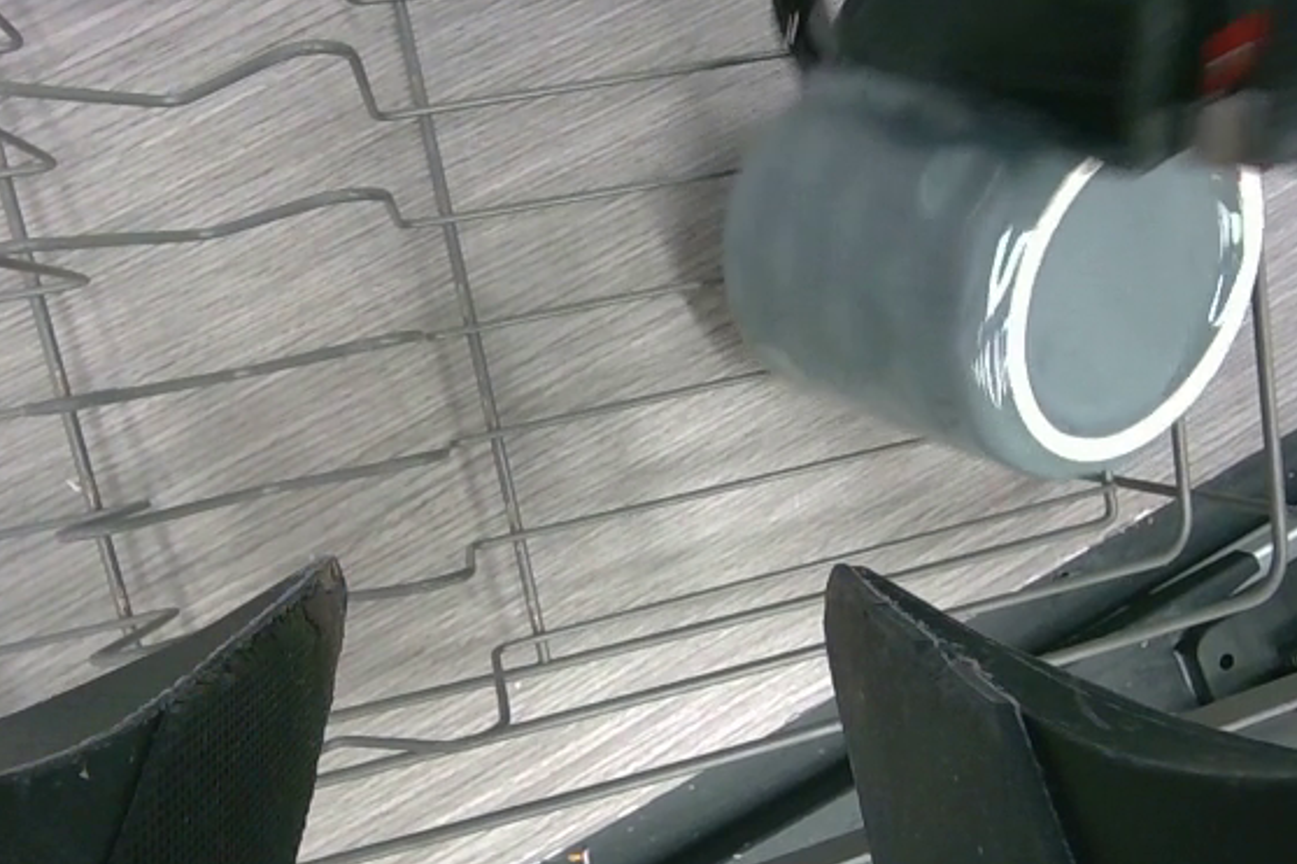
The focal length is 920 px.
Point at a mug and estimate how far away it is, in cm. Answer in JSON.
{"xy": [916, 308], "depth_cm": 17.6}
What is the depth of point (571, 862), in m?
0.305
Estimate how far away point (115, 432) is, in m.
0.261
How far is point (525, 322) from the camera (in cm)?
26.6
